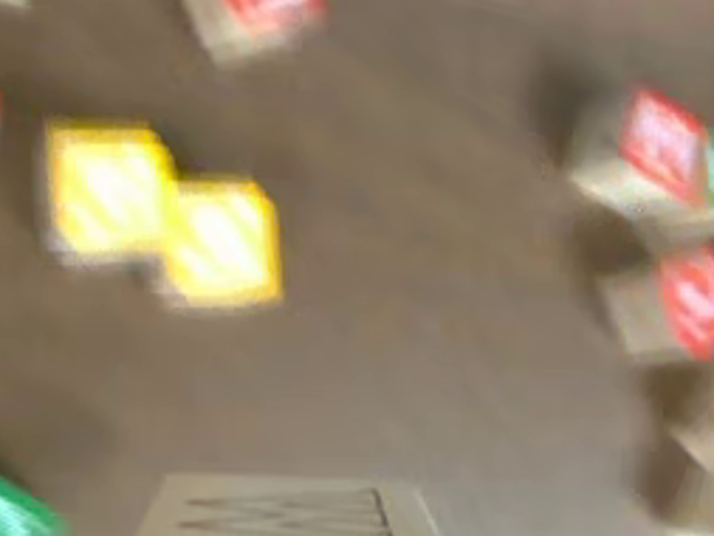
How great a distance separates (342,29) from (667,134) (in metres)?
0.123

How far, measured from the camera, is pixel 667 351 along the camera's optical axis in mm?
346

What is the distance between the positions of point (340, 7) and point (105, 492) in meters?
0.185

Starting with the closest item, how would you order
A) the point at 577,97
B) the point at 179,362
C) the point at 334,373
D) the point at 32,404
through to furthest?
the point at 32,404 < the point at 179,362 < the point at 334,373 < the point at 577,97

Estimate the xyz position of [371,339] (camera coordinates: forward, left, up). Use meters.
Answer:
(0.319, -0.004, -0.025)

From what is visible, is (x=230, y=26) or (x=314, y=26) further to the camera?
(x=314, y=26)

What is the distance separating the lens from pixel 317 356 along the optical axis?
30.9cm

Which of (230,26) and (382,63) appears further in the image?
(382,63)

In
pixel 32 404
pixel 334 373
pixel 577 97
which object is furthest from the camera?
pixel 577 97

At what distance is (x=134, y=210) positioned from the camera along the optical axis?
25.7 centimetres

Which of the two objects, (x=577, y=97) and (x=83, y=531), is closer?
(x=83, y=531)

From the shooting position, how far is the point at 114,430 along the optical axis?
0.276 meters

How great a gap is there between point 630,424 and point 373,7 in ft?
0.606

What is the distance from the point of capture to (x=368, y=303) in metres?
0.320

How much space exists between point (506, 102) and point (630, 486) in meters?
0.153

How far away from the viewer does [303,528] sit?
0.091 meters

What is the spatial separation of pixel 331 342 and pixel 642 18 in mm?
193

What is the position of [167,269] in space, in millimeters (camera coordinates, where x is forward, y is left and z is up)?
(263, 55, -1)

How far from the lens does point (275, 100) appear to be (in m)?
0.316

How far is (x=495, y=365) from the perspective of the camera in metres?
0.339

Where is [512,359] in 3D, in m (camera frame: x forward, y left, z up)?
(0.342, -0.056, -0.034)

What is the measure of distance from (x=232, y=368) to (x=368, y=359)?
0.049 m

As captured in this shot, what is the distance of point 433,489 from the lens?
32.1 cm
